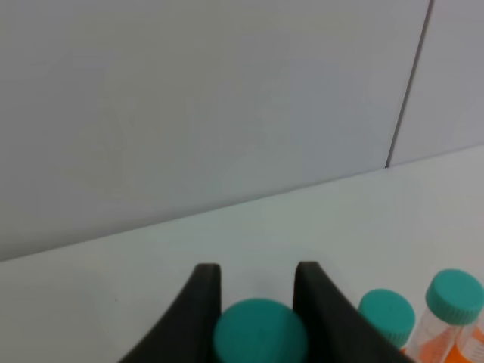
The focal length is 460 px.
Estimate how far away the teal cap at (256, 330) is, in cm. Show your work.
Actual size: about 2.0 cm
Edge pixels: (215, 330), (305, 330)
Size in pixels = 305 - 215 = 90 px
Distance from the camera = focal length * actual size / size in pixels = 460 * 2.0 / 90 = 10.2 cm
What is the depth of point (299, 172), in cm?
44.0
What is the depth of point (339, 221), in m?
0.406
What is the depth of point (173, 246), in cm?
36.7
